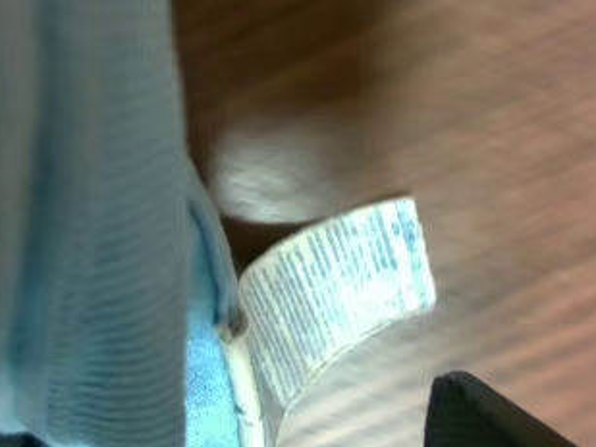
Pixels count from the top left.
What distance separates pixel (535, 45) from the camera (m)? Digits only. 0.10
the camera and pixel (535, 153) more than 0.06 m apart? Answer yes or no. yes
How far from pixel (535, 153) is pixel (338, 184) (m)? Digits only. 0.03
